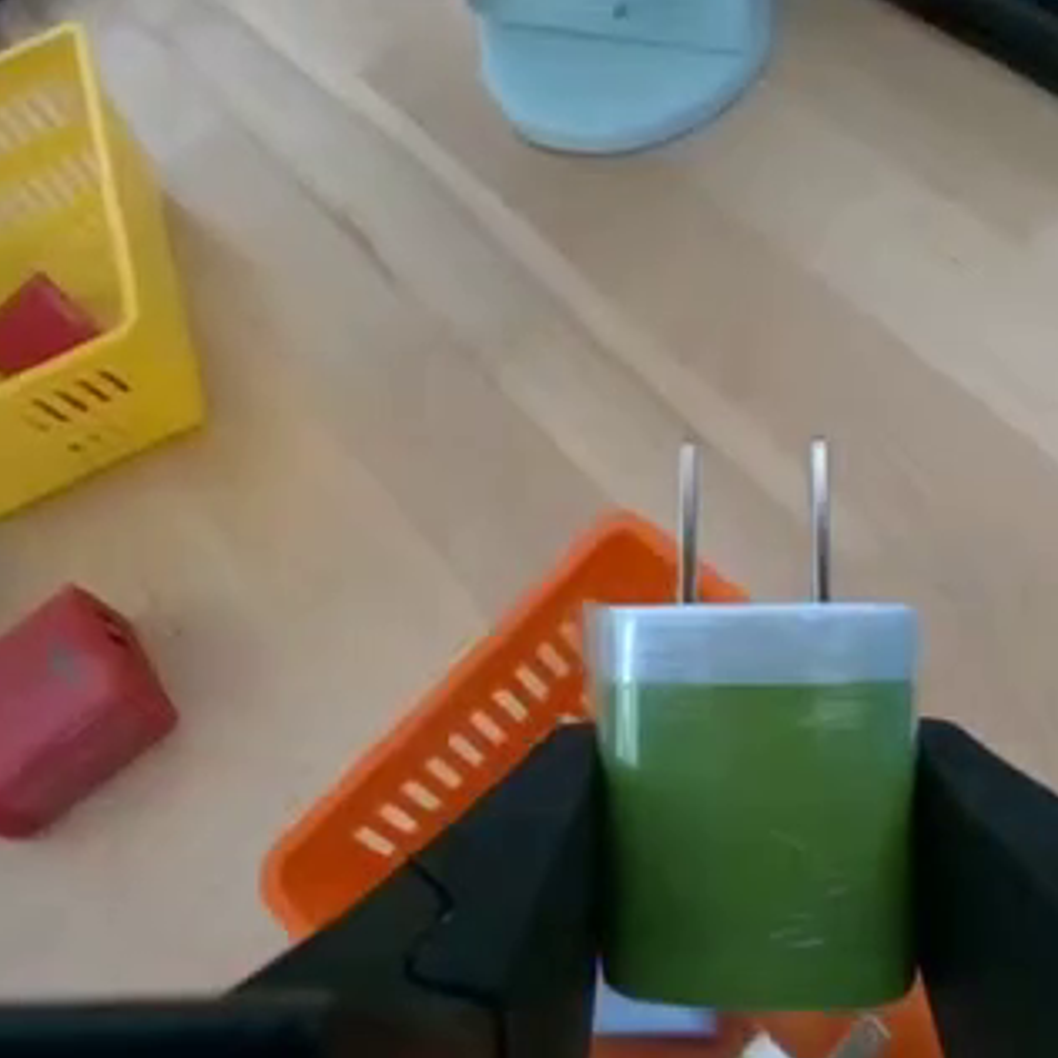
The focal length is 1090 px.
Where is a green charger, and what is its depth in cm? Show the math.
Pixel: (754, 781)
Opposite edges: (600, 726), (912, 726)
Size in pixels = 912 - 600 = 312 px
Physical size ≈ 2.6 cm
Distance = focal length × physical size / size in pixels = 1090 × 2.6 / 312 = 9.1 cm
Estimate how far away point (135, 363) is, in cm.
31.8
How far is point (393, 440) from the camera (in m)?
0.335
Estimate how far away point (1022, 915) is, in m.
0.074
